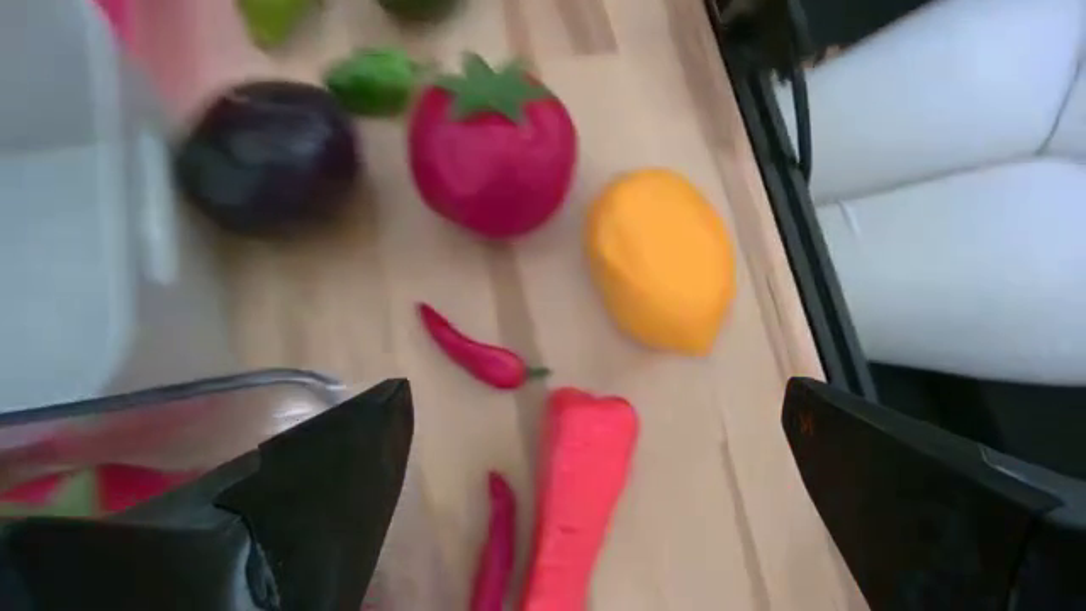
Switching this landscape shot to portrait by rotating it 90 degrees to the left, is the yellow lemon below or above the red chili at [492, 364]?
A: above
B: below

A

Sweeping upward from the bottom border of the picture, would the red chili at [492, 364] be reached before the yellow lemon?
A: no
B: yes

B

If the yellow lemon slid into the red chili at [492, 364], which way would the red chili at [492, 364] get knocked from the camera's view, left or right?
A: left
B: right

A

